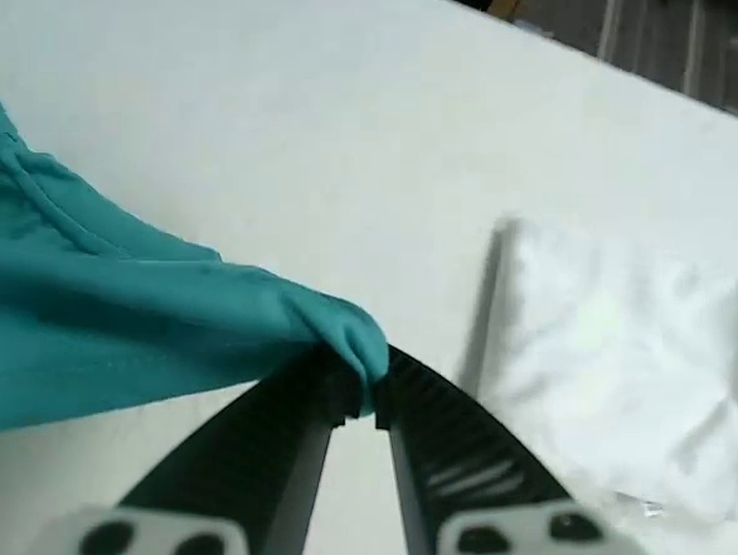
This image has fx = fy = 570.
Estimate how far the white shirt at (608, 338) lies from point (707, 6) in the physical scene. Use inches.

approx 57.3 inches

Which is farther from the spot the photo was taken from, the white shirt at (608, 338) or point (558, 546)?

The white shirt at (608, 338) is more distant.

Would you say point (77, 17) lies more than 18 inches from where the camera is?

no

What distance separates point (179, 51) from the camera? Use inches.

Close to 13.0 inches.

Tell me the distance between the camera and point (480, 529). Use inches.

Estimated at 3.0 inches.

From this vantage point, how far off is point (602, 86)? Use inches.

14.6 inches, roughly.

Estimate how far from the lens point (707, 6) is. Use inches.

About 53.5 inches.

